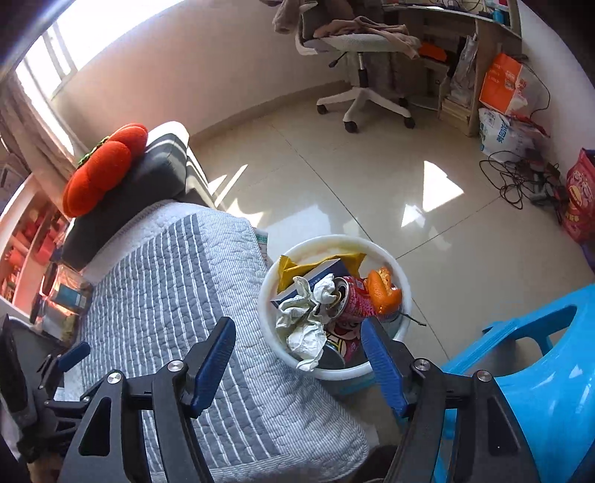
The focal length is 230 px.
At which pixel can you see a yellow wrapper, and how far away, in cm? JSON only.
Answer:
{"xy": [293, 266], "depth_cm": 29.7}

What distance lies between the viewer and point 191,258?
404mm

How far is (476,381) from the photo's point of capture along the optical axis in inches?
2.31

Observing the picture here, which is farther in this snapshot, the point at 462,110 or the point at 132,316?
the point at 462,110

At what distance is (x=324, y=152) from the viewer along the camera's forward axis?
944 millimetres

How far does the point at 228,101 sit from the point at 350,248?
1.50m

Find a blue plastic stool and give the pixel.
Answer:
(536, 364)

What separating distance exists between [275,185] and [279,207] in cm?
13.6

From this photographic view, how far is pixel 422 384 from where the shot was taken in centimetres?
6.4

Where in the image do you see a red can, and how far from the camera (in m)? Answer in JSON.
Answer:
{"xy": [355, 299], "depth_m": 0.240}

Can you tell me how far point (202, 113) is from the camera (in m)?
1.22

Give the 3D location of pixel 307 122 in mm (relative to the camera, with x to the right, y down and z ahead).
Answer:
(51, -795, 1141)

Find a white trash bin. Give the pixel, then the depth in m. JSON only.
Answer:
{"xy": [379, 252], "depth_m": 0.291}

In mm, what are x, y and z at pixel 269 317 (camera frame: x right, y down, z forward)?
(-36, 70, 277)

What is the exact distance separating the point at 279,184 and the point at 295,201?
134mm

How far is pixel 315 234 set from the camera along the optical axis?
0.72 m

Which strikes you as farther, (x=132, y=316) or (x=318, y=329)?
(x=132, y=316)

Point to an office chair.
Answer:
[363, 44]

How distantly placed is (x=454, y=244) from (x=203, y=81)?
162.2cm

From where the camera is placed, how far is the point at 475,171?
2.333 feet

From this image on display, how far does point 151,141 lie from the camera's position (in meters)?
0.62

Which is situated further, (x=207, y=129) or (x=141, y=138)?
(x=207, y=129)
